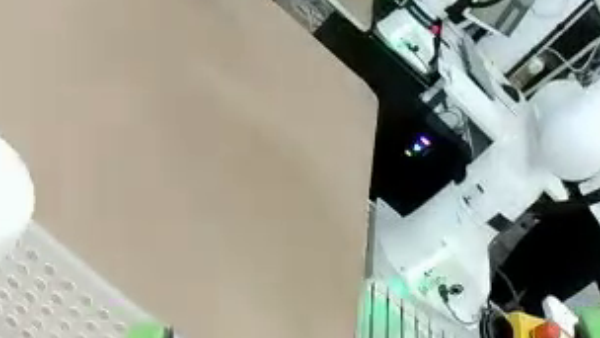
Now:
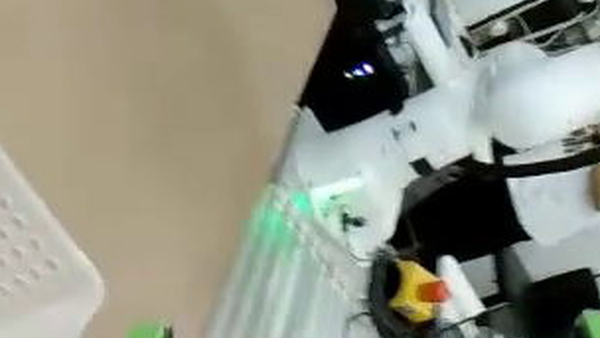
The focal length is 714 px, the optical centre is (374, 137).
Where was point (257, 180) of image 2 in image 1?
[354, 278]
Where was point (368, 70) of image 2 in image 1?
[425, 142]
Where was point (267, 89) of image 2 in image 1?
[336, 193]
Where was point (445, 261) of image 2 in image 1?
[548, 302]
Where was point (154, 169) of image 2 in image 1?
[266, 293]
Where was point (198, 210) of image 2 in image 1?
[313, 319]
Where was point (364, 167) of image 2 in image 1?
[446, 238]
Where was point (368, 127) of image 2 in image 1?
[439, 201]
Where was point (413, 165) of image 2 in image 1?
[490, 223]
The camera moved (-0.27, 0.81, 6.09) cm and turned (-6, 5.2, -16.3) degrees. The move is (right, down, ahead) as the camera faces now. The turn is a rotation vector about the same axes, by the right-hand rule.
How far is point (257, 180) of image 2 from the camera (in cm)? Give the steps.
Match in image 1: (354, 278)
Lens distortion: small
Without the rotation = (354, 278) rotated by (6, -5.2, 16.3) degrees = (262, 183)
Shift in x = 262 - 257 = 5 px, too small to triangulate
Estimated depth ≈ 64.6 cm
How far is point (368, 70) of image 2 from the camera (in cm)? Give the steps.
Match in image 1: (425, 142)
Lens distortion: small
Without the rotation = (425, 142) rotated by (6, -5.2, 16.3) degrees = (368, 73)
Shift in y = 73 - 70 = 3 px, too small to triangulate
Estimated depth ≈ 299.6 cm
